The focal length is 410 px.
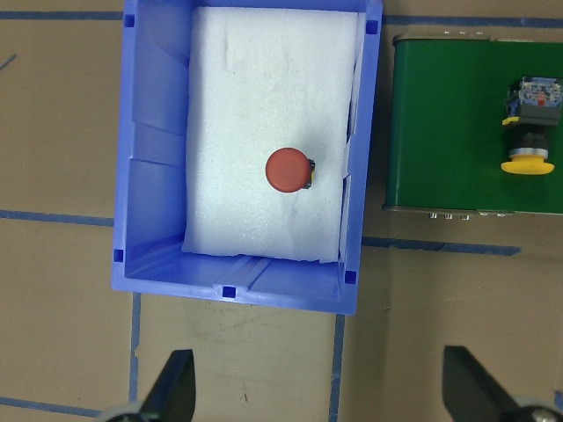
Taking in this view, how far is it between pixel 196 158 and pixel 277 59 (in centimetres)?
13.2

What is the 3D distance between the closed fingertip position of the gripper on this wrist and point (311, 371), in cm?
32.7

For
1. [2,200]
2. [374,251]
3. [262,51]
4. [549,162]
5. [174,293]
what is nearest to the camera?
[174,293]

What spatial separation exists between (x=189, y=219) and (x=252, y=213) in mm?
68

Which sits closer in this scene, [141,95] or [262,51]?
[141,95]

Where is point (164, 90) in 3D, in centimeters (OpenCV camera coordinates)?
(-11.2, -11.4, 38.1)

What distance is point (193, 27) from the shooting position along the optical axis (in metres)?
0.427

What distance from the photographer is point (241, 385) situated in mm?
473

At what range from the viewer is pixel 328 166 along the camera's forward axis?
1.368ft

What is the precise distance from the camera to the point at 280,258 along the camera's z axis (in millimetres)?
430

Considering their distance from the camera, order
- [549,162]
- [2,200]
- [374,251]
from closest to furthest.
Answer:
[549,162] → [374,251] → [2,200]

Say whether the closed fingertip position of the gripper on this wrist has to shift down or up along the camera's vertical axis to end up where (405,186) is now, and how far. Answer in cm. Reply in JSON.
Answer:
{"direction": "up", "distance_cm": 8.1}

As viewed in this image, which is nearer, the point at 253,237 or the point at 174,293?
the point at 174,293

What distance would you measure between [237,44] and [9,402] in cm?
51.6

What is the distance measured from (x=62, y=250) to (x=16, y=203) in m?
0.081

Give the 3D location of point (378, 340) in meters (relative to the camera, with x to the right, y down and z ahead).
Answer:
(0.105, 0.142, 0.453)

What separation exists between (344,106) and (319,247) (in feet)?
0.477

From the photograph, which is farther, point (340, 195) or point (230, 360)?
point (230, 360)

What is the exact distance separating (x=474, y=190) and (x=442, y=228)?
0.083m

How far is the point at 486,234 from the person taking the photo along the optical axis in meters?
0.434

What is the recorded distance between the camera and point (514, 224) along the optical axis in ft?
1.412

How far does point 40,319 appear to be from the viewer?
498 millimetres

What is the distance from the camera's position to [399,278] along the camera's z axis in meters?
0.446

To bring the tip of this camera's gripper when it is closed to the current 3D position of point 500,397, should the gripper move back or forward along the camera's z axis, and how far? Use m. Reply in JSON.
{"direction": "back", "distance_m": 0.049}

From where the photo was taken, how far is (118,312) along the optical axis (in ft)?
1.594

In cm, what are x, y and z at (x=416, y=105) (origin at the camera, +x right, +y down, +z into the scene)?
(11.9, -9.6, 36.5)

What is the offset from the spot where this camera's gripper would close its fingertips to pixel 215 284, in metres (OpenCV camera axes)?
(-0.068, 0.001, 0.171)
